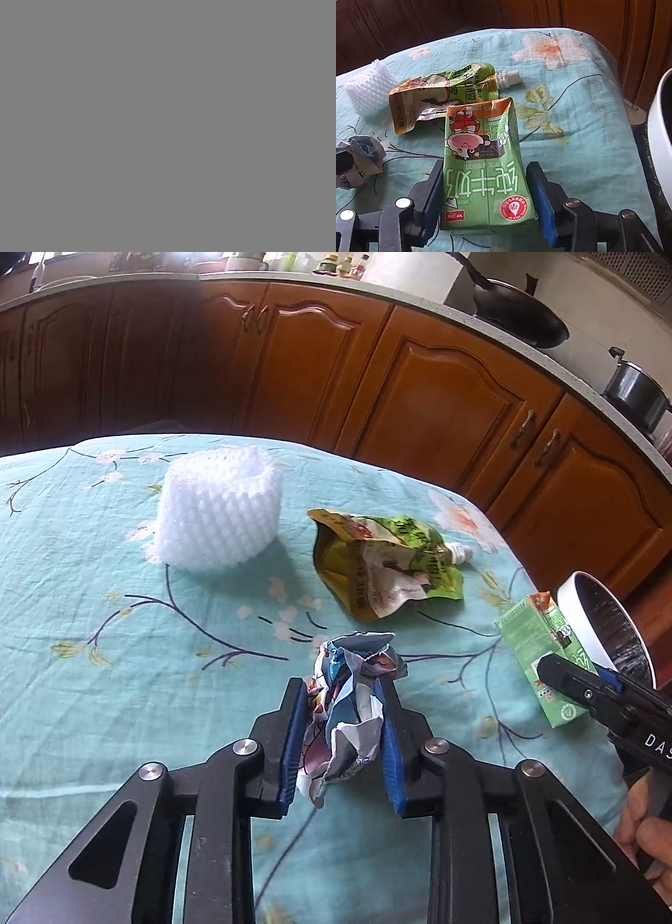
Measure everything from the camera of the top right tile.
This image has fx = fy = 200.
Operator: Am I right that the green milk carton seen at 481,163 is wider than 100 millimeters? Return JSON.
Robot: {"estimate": false}
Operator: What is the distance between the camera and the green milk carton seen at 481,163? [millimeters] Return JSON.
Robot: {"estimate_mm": 105}
